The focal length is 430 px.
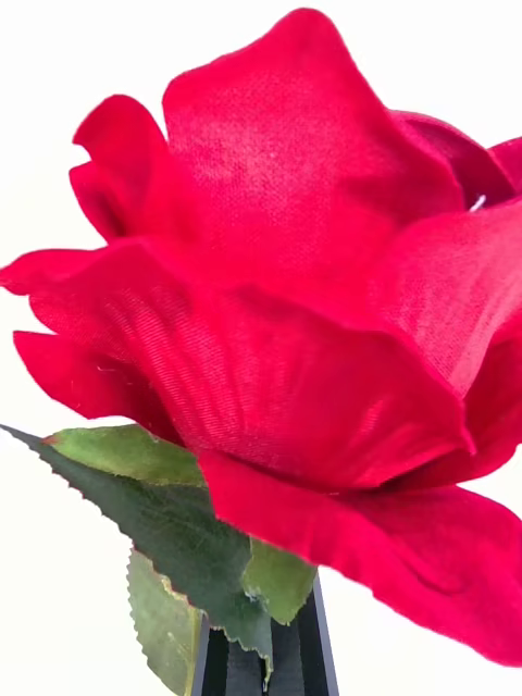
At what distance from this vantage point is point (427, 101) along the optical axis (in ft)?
0.395

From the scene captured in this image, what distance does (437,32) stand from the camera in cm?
11.9

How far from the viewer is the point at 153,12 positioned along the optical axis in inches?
4.35

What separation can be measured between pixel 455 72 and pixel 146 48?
0.282ft

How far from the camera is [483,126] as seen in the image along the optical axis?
4.83 inches

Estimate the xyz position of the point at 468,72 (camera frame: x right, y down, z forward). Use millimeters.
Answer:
(61, -79, 121)

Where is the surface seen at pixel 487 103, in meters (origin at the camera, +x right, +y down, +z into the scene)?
(0.067, -0.071, 0.122)

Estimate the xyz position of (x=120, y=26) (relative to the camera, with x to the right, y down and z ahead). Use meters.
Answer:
(-0.035, -0.084, 0.110)

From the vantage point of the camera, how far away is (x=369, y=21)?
117 mm

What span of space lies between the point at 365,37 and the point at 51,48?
8.4 centimetres

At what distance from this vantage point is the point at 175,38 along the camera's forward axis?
0.112 m

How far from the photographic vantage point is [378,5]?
0.382 feet

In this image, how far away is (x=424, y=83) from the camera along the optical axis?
0.120 metres

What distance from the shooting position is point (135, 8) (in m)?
0.110
